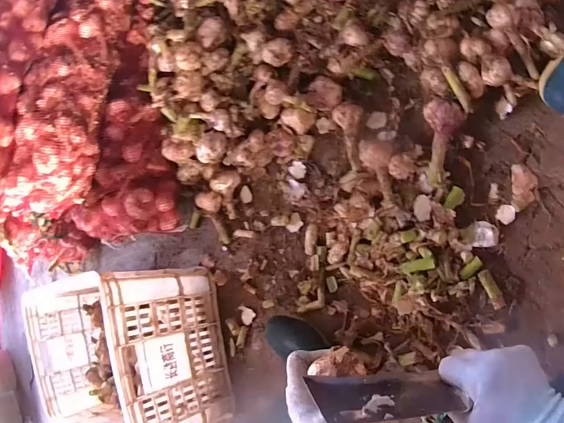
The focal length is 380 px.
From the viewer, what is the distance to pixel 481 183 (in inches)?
20.98

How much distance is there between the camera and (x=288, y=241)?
702 millimetres

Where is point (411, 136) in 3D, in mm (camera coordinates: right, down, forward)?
(209, -129, 590)

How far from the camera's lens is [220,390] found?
2.436ft

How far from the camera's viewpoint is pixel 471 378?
25.1cm

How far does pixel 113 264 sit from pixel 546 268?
3.603 feet

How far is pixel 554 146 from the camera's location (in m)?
0.469

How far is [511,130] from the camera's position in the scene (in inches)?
19.98

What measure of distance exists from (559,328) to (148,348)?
27.05 inches

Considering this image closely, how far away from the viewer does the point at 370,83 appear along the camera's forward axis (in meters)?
0.642

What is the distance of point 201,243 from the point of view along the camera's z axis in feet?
2.732

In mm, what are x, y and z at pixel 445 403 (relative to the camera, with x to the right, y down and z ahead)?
(129, 156, 256)

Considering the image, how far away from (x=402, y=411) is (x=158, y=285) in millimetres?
536

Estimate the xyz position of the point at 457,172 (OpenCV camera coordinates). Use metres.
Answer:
(0.272, -0.068, 0.548)

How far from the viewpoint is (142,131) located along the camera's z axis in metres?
0.742

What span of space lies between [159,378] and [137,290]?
0.165m
